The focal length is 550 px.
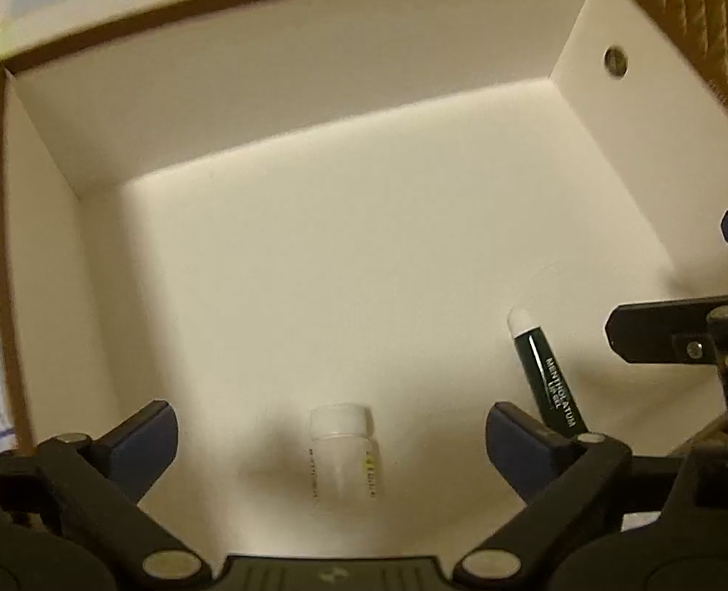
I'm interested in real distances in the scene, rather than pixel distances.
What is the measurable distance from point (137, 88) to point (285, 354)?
0.15 m

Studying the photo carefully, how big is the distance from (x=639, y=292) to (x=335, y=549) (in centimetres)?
22.6

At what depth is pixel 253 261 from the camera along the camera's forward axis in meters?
0.28

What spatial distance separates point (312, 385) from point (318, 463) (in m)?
0.04

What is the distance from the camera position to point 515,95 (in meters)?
0.35

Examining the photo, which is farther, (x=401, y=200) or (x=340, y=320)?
(x=401, y=200)

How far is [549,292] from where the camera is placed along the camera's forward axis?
0.30 meters

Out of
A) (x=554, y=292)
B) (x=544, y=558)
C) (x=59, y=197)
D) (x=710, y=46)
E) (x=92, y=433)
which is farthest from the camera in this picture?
(x=710, y=46)

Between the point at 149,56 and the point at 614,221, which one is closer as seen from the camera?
the point at 149,56

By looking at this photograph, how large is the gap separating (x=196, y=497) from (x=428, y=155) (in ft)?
0.76

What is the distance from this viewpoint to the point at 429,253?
29.8 centimetres

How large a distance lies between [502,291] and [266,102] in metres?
0.17

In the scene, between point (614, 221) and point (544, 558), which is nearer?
point (544, 558)

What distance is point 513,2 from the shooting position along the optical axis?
11.01 inches

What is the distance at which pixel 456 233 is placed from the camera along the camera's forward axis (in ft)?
1.00

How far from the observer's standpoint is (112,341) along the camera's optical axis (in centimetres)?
25.7

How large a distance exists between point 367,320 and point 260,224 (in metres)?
0.08

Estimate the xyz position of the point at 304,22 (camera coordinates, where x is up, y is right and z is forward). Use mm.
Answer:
(134, -28, 244)

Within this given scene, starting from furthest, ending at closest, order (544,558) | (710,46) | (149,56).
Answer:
(710,46), (149,56), (544,558)

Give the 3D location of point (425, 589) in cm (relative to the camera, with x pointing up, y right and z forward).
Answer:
(-3.5, 0.8, 5.8)

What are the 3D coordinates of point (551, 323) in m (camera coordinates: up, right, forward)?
(-0.016, 0.104, 0.290)

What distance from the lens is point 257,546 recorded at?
230 mm

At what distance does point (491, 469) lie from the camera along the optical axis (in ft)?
0.84
